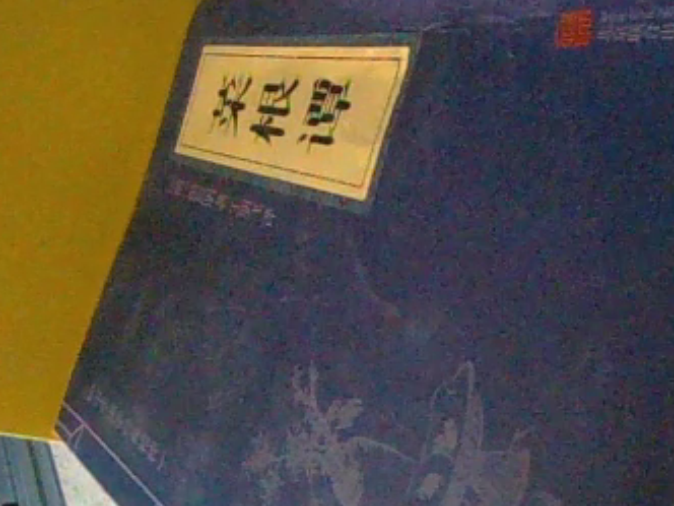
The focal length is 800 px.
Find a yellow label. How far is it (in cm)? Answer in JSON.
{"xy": [299, 114], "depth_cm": 16.7}
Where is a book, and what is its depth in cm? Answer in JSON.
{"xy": [502, 255], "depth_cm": 11.7}
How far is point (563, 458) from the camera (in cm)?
10.2
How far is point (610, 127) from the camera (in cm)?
10.9
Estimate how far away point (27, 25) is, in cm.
19.9
